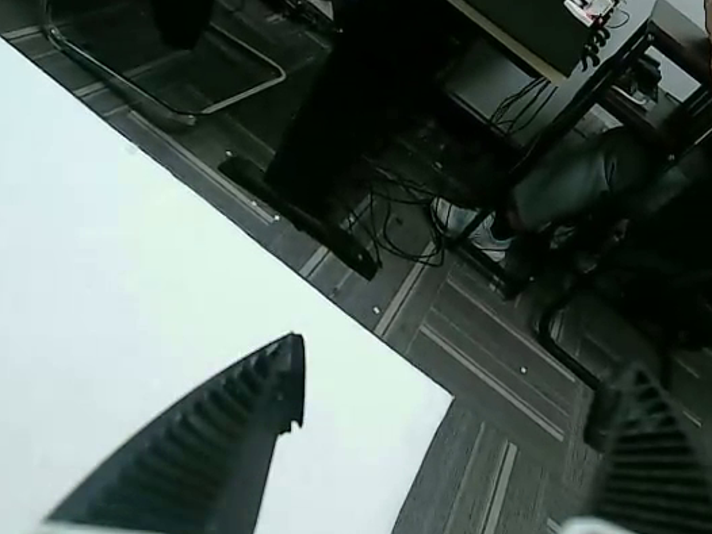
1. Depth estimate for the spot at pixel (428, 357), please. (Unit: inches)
Close to 56.8 in.
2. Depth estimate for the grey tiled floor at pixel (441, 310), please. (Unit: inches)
Close to 61.7 in.
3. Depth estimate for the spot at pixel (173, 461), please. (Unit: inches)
Close to 3.6 in.
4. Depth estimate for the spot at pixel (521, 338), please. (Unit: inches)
Close to 64.8 in.
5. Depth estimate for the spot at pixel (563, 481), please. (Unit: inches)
Close to 55.1 in.
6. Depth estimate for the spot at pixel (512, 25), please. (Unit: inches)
Close to 40.3 in.
